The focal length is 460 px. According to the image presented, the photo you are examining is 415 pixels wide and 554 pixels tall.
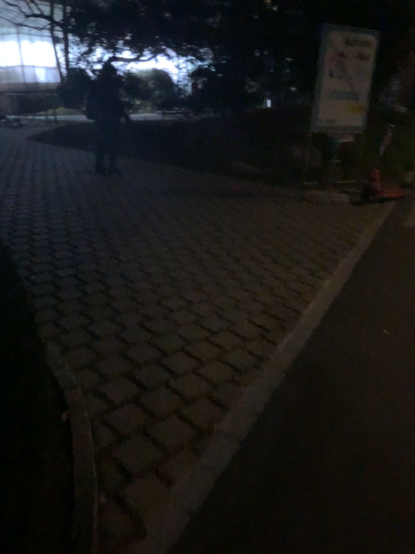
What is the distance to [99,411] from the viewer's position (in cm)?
214

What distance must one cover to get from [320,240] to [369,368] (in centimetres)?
248

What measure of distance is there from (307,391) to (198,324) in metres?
0.90

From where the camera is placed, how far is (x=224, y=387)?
2410 mm

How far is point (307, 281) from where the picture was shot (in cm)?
381

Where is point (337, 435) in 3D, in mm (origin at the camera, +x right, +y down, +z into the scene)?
(589, 739, 2080)

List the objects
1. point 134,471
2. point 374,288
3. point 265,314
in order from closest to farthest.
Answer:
1. point 134,471
2. point 265,314
3. point 374,288

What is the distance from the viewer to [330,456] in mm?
1955

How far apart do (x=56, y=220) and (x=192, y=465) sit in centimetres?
371

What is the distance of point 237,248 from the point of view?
4.47 m

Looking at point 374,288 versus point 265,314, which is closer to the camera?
point 265,314

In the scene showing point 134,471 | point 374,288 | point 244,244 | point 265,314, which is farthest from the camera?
point 244,244

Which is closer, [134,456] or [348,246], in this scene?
[134,456]

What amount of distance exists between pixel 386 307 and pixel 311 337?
780 mm

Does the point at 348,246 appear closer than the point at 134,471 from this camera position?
No

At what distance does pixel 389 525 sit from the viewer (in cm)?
164

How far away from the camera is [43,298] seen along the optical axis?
3.23m

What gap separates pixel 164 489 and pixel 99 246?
291 cm

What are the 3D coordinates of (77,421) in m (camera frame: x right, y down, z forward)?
(-0.55, 0.65, 1.98)

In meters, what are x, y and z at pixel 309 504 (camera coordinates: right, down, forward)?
(0.38, 0.87, 1.72)

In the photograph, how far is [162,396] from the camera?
2314 millimetres

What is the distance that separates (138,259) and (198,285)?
0.75 m

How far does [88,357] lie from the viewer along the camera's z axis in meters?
2.58
